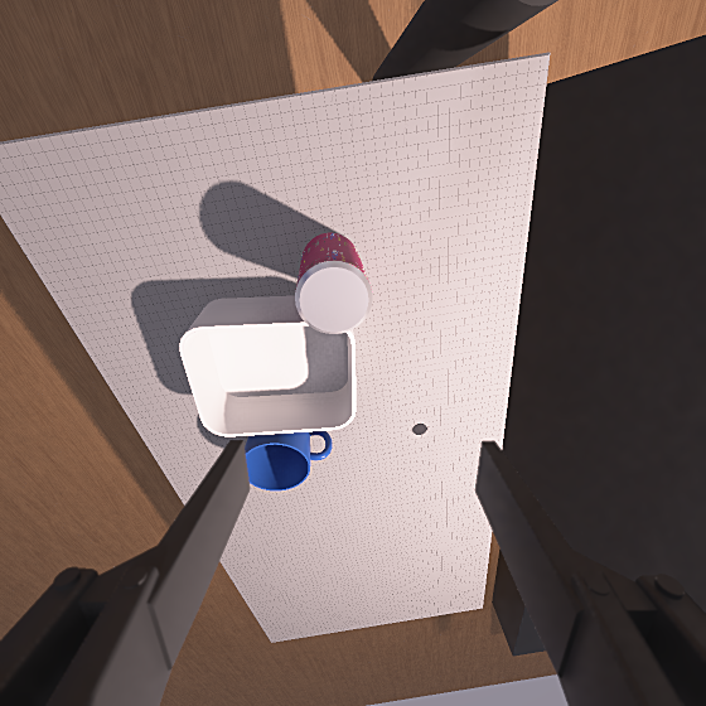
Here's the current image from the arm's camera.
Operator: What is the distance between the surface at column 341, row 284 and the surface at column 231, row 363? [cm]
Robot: 23 cm
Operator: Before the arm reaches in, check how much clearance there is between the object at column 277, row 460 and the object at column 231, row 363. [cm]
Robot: 1 cm
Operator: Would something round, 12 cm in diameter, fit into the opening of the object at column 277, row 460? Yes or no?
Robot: no
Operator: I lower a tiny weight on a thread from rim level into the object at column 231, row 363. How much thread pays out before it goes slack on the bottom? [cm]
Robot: 7 cm
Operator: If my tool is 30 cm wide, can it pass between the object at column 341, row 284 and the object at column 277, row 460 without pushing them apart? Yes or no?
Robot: no
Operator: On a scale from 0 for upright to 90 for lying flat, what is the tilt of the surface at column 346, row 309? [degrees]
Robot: 90°
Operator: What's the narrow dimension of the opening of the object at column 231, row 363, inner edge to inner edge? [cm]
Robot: 14 cm
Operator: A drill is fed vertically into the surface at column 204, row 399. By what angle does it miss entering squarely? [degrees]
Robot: 88°
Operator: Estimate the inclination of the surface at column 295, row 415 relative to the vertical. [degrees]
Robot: 0°
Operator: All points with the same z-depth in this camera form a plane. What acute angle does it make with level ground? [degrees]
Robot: 31°
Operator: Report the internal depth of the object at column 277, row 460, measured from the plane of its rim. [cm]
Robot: 8 cm
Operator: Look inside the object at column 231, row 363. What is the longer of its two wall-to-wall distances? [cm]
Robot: 17 cm
